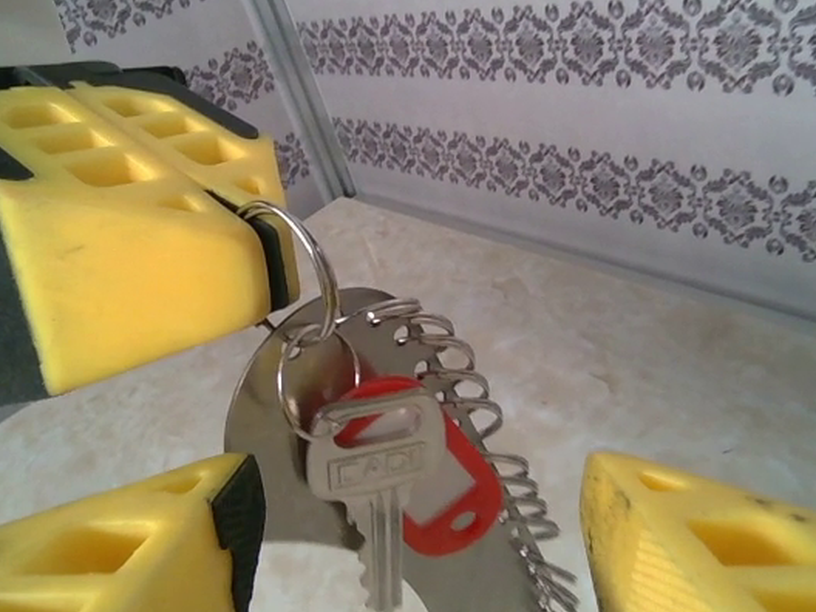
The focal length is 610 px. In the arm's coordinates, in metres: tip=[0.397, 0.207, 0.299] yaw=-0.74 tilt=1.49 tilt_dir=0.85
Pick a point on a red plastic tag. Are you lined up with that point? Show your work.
Red plastic tag: at (455, 503)
Where the gripper would land, going straight down: below the image
Gap right in the image ≈ 0.000 m
Gap up in the image ≈ 0.013 m
Image right, in the arm's axes = (cos(yaw), sin(yaw)) = (cos(-0.74), sin(-0.74)) = (0.738, -0.674)
Image up, in the arm's axes = (-sin(yaw), cos(yaw)) = (0.674, 0.738)
Move = gap right * image right + gap up * image up = 0.000 * (0.738, -0.674) + 0.013 * (0.674, 0.738) = (0.009, 0.010) m
Target = tip + move = (0.397, 0.207) + (0.009, 0.010) = (0.406, 0.217) m
Distance to move = sqrt(0.009^2 + 0.010^2) = 0.013 m
Lined up (within 0.02 m)? 0.013 < 0.02, so yes
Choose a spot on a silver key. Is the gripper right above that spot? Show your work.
Silver key: at (374, 482)
Where the gripper would land, going straight down: below the image
Gap right in the image ≈ -0.010 m
Gap up in the image ≈ 0.008 m
Image right, in the arm's axes = (cos(yaw), sin(yaw)) = (cos(-0.74), sin(-0.74)) = (0.738, -0.674)
Image up, in the arm's axes = (-sin(yaw), cos(yaw)) = (0.674, 0.738)
Move = gap right * image right + gap up * image up = -0.010 * (0.738, -0.674) + 0.008 * (0.674, 0.738) = (-0.002, 0.013) m
Target = tip + move = (0.397, 0.207) + (-0.002, 0.013) = (0.395, 0.220) m
Distance to move = sqrt((-0.002)^2 + 0.013^2) = 0.013 m
Lined up (within 0.02 m)? 0.013 < 0.02, so yes
